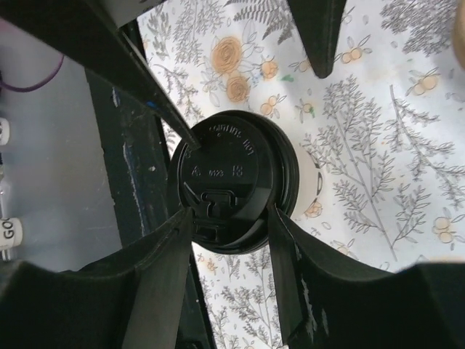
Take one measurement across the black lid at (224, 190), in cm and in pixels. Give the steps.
Physical size ≈ 7.7 cm
Edge pixels: (195, 228), (276, 126)
Apparent size = √((276 − 195)² + (228 − 126)²) = 130 px
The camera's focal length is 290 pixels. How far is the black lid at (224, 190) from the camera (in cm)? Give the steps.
Depth = focal length × physical size ÷ apparent size = 290 × 7.7 ÷ 130 = 17.2 cm
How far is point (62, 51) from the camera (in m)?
0.094
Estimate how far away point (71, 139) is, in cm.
48.6
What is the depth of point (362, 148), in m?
0.238
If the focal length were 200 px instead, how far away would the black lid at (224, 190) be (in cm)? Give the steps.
Depth = focal length × physical size ÷ apparent size = 200 × 7.7 ÷ 130 = 11.8 cm
